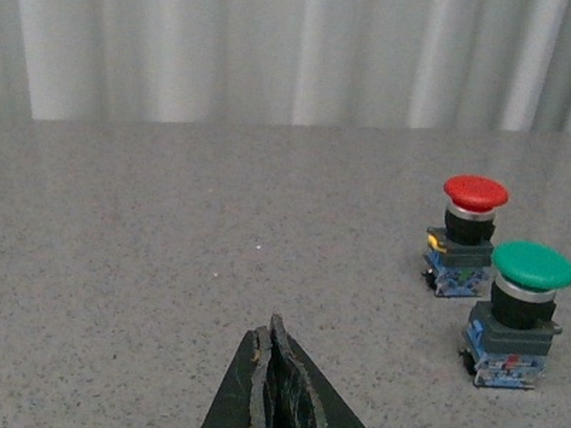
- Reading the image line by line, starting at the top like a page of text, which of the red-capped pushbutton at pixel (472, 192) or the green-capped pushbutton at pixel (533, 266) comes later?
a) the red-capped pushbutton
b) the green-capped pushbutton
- b)
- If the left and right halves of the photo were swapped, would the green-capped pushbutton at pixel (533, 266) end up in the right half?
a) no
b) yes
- a)
